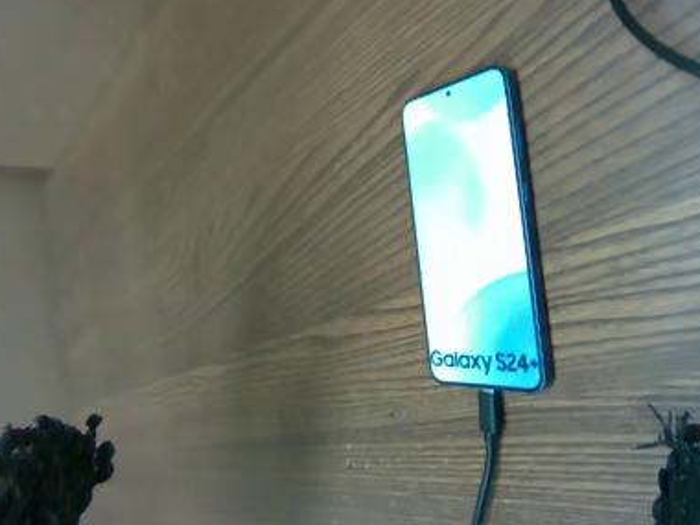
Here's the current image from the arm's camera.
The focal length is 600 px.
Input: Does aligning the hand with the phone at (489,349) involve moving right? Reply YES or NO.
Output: YES.
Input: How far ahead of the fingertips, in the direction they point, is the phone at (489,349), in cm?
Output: Looks like 17.8 cm.
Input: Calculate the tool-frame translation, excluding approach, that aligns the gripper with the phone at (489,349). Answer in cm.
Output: Shift 5.2 cm right and 10.6 cm down.
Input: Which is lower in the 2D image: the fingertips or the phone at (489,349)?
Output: In the 2D image, the fingertips appear lower than the phone at (489,349).
